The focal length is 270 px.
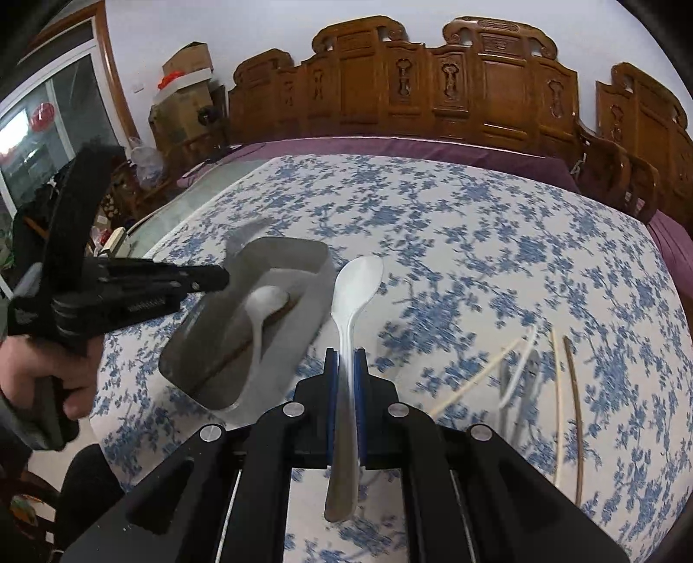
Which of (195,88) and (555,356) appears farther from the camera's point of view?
(195,88)

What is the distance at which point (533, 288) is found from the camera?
26.4cm

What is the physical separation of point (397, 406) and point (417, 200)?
41.4cm

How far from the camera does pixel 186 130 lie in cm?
133.7

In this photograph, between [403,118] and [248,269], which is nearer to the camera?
[248,269]

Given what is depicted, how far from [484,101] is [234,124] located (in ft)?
5.33

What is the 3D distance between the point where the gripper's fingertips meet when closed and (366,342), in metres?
0.13

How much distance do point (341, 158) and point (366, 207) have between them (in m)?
0.29

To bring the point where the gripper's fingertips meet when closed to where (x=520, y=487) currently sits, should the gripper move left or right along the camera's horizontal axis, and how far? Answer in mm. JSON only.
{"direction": "right", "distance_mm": 44}

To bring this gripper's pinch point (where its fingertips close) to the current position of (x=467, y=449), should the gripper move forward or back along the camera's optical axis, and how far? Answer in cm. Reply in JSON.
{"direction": "back", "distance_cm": 6.8}

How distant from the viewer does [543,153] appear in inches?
30.74

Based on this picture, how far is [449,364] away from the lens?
22.8 centimetres

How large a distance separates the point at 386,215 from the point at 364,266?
11.10 inches

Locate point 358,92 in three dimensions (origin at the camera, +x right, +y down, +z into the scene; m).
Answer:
(0.068, -1.001, 1.060)

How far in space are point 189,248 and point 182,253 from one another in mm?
17

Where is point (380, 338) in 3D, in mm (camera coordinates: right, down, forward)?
(35, 46, 261)

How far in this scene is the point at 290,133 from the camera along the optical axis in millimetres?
1381

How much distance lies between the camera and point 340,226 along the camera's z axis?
40.7 centimetres

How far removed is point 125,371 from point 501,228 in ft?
1.96

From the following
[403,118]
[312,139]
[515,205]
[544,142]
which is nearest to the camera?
[515,205]

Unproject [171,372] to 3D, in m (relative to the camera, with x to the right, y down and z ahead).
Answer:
(-0.180, 0.084, 0.226)

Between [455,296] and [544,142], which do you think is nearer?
[455,296]

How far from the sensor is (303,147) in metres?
1.17

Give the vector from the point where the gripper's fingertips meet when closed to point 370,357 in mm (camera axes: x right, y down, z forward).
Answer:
(23, 25, 119)

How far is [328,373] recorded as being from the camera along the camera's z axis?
0.10m

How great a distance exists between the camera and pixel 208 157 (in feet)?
4.92

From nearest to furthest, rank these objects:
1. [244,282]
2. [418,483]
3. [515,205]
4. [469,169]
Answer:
[418,483]
[244,282]
[515,205]
[469,169]
